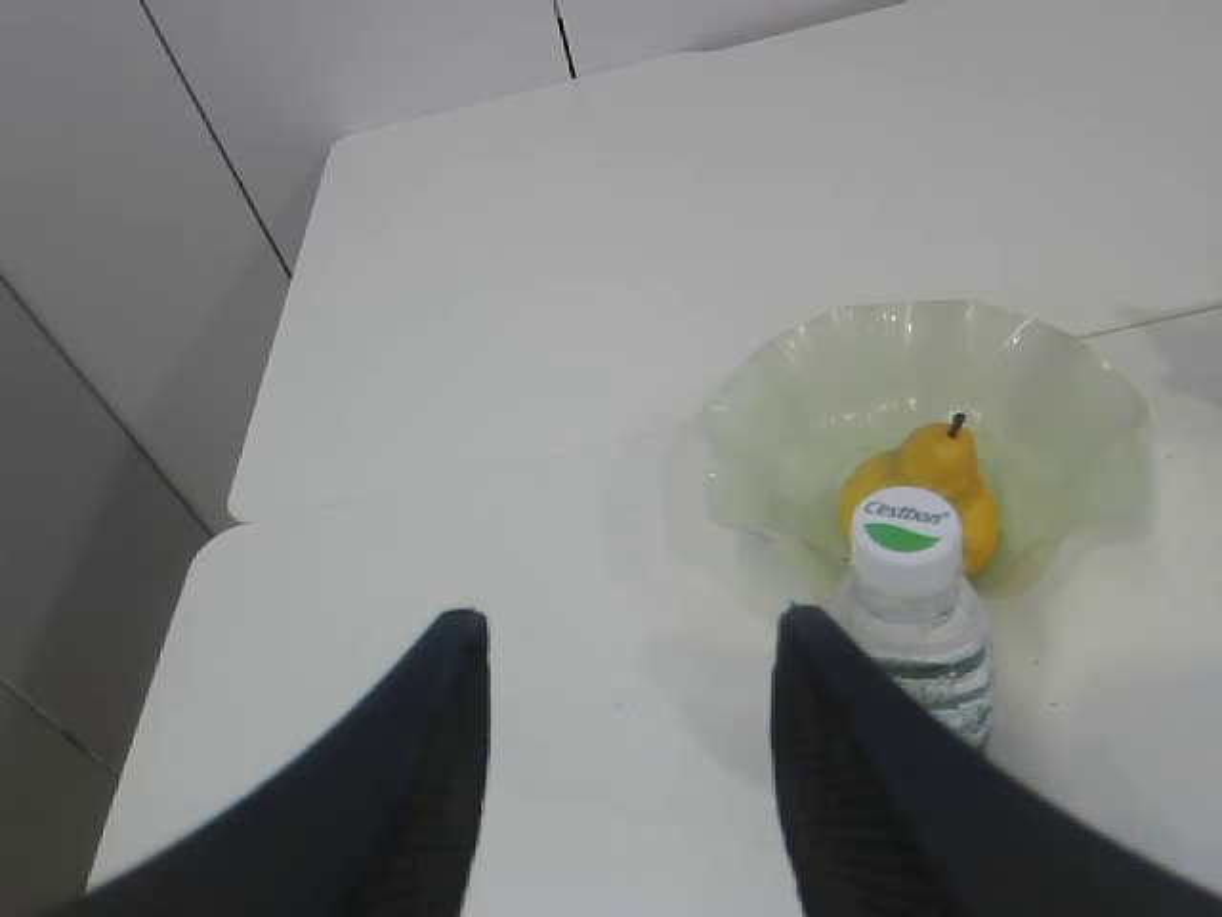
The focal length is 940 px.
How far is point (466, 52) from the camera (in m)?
1.028
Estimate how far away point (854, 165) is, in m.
0.794
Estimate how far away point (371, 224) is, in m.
0.902
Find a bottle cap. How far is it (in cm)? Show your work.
Location: (905, 530)
Endpoints: (852, 542), (961, 542)
Apparent size = 961 − 852 = 109 px
Physical size ≈ 3.1 cm
Distance = focal length × physical size ÷ apparent size = 940 × 3.1 ÷ 109 = 26.7 cm
